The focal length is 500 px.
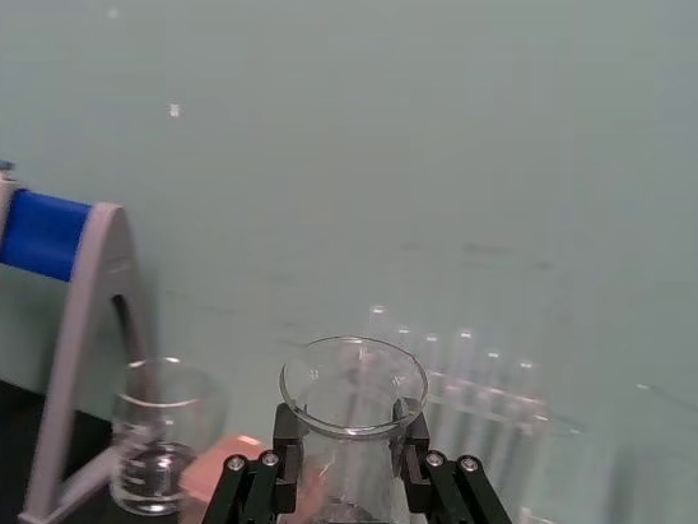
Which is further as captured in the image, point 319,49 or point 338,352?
point 319,49

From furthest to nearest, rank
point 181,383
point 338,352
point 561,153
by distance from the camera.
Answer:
1. point 181,383
2. point 561,153
3. point 338,352

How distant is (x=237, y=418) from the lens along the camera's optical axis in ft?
1.70

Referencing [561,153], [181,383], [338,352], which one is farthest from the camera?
[181,383]

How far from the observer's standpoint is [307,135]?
438 millimetres

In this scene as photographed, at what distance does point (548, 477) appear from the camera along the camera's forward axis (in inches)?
16.95

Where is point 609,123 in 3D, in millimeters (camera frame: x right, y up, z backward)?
(187, 100, -367)

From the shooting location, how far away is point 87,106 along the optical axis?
0.50 metres

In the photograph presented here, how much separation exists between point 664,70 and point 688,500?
0.33m

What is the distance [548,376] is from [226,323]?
11.83 inches

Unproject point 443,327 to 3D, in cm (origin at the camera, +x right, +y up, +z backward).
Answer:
(8.1, -5.6, -43.2)

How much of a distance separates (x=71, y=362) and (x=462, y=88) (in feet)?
1.26

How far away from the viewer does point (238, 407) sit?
51.4cm

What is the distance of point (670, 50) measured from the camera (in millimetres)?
348

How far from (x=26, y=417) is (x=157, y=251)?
25.4 centimetres

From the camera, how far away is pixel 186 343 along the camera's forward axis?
521 mm

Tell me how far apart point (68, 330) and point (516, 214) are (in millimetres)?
375

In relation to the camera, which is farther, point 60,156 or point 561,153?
point 60,156

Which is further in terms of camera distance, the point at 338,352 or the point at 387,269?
the point at 387,269

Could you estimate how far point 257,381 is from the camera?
0.50 m

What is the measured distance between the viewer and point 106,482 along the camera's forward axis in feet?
1.54

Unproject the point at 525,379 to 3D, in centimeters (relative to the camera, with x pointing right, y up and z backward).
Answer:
(14.5, -9.7, -41.9)

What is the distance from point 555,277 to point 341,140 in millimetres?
206
